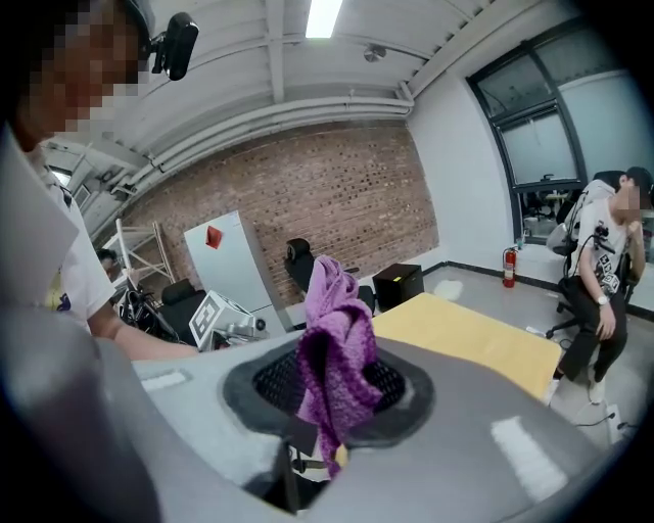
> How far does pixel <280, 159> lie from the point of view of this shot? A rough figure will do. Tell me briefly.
Approximately 1.6 m.
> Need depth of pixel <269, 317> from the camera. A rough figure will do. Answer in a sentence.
It's roughly 1.2 m from the lens.
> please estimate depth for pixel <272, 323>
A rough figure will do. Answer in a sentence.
That's 1.3 m.
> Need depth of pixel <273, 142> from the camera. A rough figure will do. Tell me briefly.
Around 1.6 m.
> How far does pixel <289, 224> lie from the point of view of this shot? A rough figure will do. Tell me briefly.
Looks like 1.7 m.
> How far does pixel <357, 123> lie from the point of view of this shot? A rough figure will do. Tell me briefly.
1.7 m from the camera.
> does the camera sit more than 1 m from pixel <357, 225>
Yep
